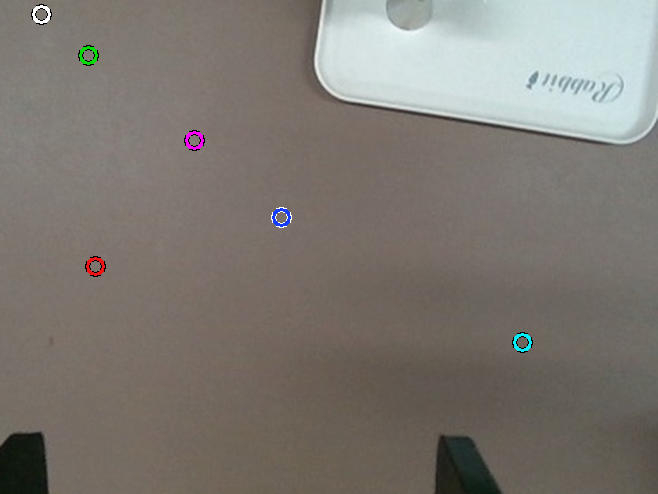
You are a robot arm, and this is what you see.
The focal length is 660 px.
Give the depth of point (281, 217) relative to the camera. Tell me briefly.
Around 57.7 centimeters.
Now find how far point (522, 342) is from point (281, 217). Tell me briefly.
Roughly 24.4 centimeters.
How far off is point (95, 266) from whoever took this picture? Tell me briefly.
Roughly 56.1 centimeters.
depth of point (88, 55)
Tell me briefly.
Depth: 54.7 centimeters.
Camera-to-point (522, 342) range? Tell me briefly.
61.1 centimeters, roughly.
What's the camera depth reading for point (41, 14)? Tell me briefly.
54.0 centimeters, roughly.
